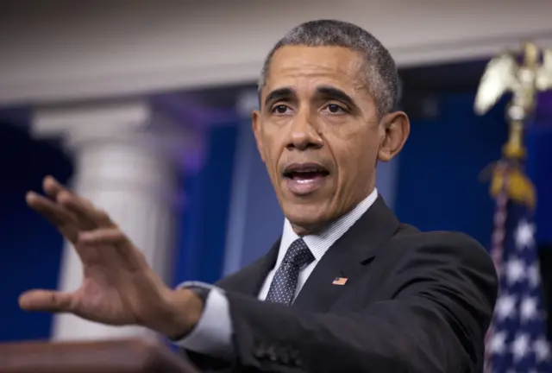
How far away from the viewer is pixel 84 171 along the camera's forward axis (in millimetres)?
13687

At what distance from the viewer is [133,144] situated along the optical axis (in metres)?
13.5

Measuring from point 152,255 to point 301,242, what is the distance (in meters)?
9.12

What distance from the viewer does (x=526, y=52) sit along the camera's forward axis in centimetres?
1130

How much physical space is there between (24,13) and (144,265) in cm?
1142

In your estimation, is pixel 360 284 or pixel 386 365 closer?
pixel 386 365

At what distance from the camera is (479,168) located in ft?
39.0

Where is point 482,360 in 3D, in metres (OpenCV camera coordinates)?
(0.32, 0.27, 3.71)

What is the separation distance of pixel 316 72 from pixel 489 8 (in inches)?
301

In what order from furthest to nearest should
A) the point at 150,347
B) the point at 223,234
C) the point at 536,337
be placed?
the point at 223,234
the point at 536,337
the point at 150,347

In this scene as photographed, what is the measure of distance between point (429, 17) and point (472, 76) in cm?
40

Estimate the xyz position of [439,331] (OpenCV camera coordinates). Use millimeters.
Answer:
(229, 203, 3350)

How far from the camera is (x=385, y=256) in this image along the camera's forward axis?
386 cm

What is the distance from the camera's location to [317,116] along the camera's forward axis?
163 inches

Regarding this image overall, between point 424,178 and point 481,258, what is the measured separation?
822 cm

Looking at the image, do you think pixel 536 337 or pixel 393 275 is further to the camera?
pixel 536 337

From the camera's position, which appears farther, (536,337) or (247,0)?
(247,0)

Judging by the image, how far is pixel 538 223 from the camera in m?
11.8

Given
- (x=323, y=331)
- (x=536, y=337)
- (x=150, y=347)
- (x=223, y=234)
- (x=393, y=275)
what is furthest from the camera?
(x=223, y=234)

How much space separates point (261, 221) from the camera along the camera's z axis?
1234cm

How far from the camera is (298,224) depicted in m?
4.14

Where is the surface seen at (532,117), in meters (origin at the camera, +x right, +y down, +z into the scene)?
(1.22, -0.33, 11.39)

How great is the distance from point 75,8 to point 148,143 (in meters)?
0.91
